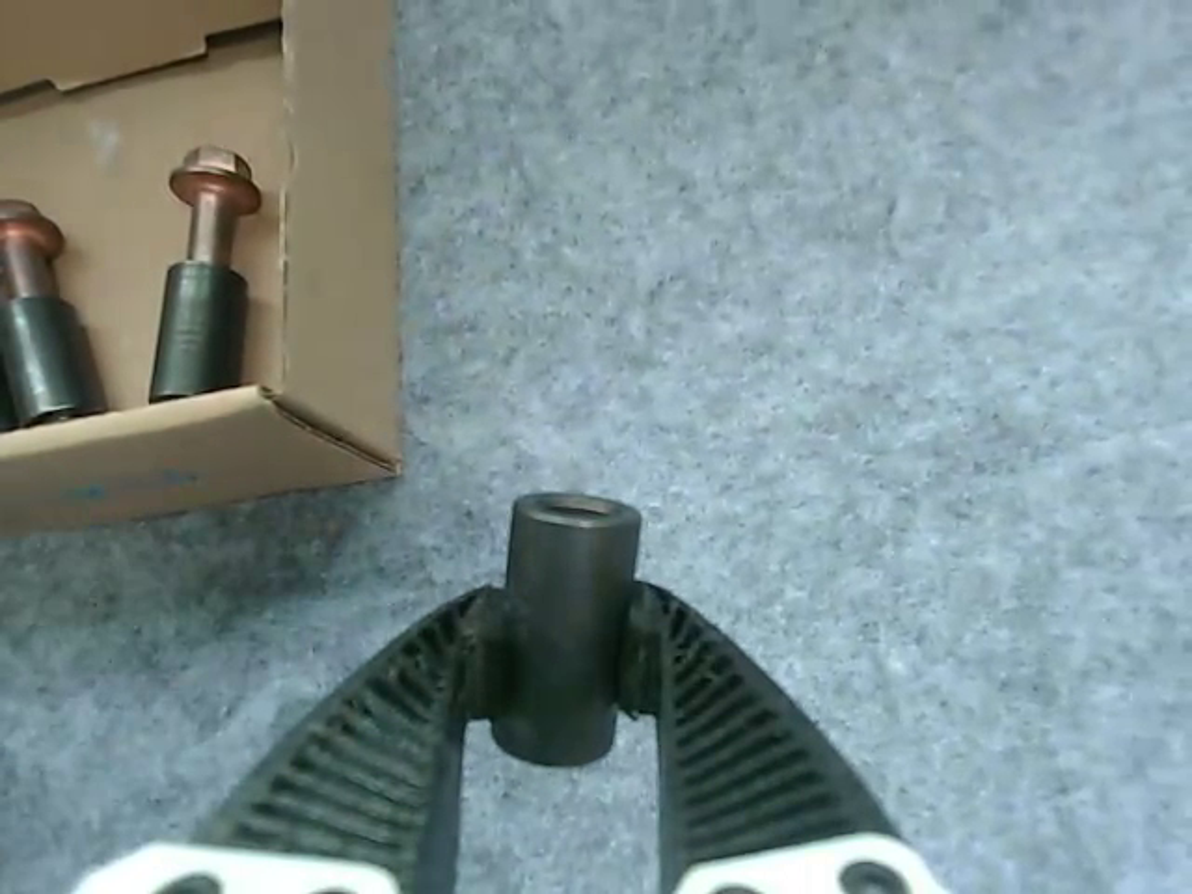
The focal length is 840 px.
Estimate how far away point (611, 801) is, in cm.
16.5
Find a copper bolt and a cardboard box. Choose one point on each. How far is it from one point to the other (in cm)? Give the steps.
Copper bolt: pixel (213, 177), depth ~ 20.5 cm
Cardboard box: pixel (105, 107), depth ~ 24.1 cm
Offset across the image ~ 5.8 cm
Depth offset = 24.1 - 20.5 = 3.6 cm
Straight-line distance = sqrt(offset across the image**2 + depth offset**2) = sqrt(5.8**2 + 3.6**2) = 6.8 cm
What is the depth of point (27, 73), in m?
0.24
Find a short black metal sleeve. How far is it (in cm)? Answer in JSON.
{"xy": [205, 308], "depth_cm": 19.7}
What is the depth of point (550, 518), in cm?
11.4
